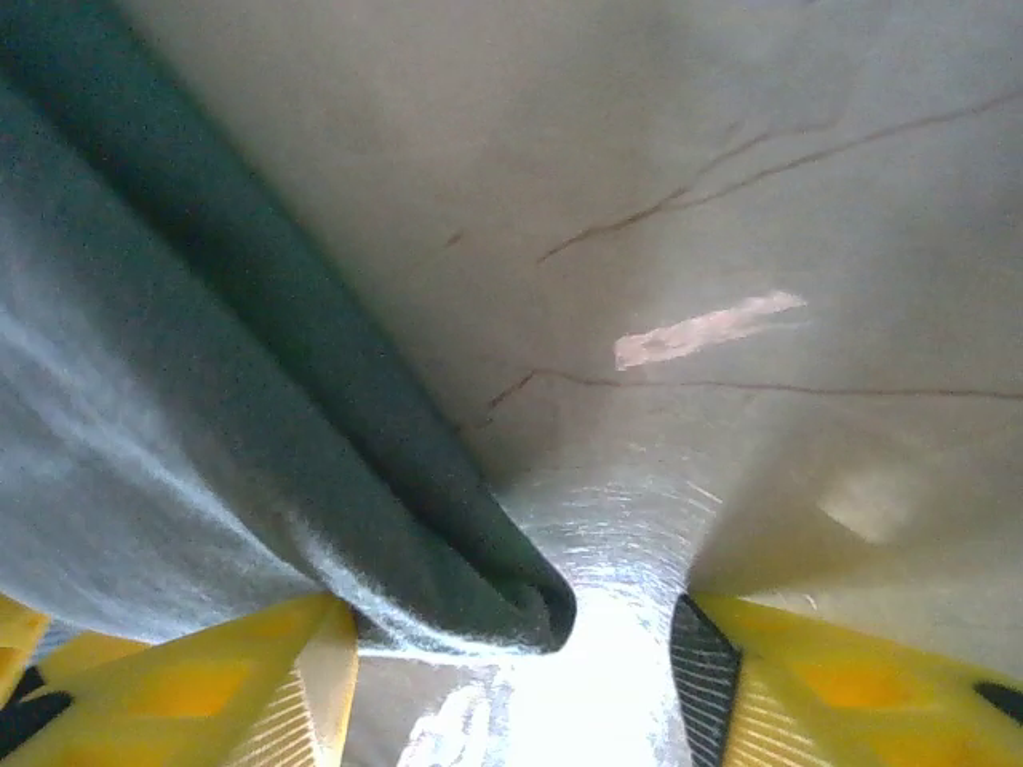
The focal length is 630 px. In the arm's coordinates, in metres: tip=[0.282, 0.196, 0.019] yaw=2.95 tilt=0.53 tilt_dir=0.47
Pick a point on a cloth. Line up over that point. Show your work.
Cloth: at (221, 448)
Going straight down, the gripper lands at: (538, 571)
Error right in the picture ≈ -0.027 m
Error up in the picture ≈ 0.042 m
Picture right, in the arm's axes = (cos(yaw), sin(yaw)) = (cos(2.95), sin(2.95)) = (-0.982, 0.190)
Picture up, in the arm's axes = (-sin(yaw), cos(yaw)) = (-0.190, -0.982)
Move = error right × picture right + error up × picture up = -0.027 × (-0.982, 0.190) + 0.042 × (-0.190, -0.982) = (0.019, -0.046) m
Goal = tip + move = (0.282, 0.196) + (0.019, -0.046) = (0.301, 0.150) m
Distance to move = √(0.019² + (-0.046)²) = 0.050 m
Lined up before the move (within 0.02 m)? 0.050 ≥ 0.02, so no
